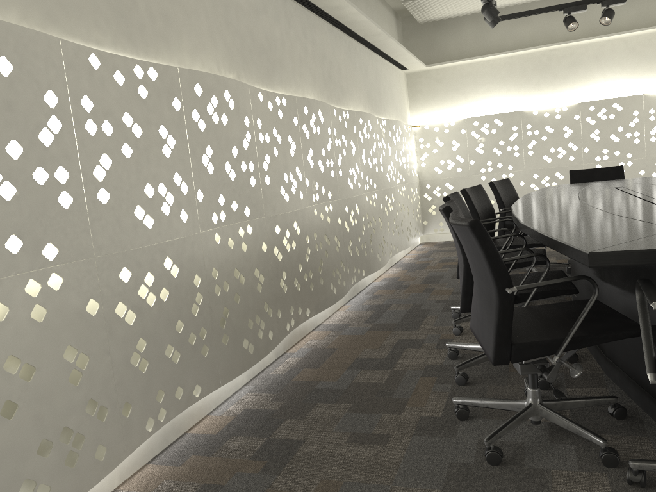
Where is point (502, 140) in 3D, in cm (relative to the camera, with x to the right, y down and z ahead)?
(195, -118, 635)

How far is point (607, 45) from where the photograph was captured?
5.99m

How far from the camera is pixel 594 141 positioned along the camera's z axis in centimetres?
605

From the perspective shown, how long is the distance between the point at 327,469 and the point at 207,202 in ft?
3.83

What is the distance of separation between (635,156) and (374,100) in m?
2.90

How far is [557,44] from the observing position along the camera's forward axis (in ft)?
19.5

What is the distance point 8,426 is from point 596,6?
6532 millimetres

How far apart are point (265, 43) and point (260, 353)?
5.51 feet

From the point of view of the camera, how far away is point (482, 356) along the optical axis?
2453 mm

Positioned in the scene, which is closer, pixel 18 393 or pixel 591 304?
pixel 18 393

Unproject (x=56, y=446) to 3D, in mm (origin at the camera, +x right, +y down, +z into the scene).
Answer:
(-739, 547, 1548)

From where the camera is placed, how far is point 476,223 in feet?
5.42

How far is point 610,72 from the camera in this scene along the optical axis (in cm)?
602

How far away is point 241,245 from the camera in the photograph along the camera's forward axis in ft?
8.97

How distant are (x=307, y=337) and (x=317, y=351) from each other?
0.93 ft

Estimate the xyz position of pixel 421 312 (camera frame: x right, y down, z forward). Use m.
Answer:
(0.60, 0.43, 3.63)

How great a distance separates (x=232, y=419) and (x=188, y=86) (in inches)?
52.9

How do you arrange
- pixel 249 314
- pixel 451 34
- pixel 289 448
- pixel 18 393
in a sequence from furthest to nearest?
pixel 451 34 → pixel 249 314 → pixel 289 448 → pixel 18 393

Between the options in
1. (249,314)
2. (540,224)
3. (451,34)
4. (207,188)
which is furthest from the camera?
(451,34)

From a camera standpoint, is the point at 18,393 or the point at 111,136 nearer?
the point at 18,393

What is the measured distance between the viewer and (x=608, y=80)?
604 centimetres

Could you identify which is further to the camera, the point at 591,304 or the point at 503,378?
the point at 503,378

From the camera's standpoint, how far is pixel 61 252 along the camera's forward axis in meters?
1.63
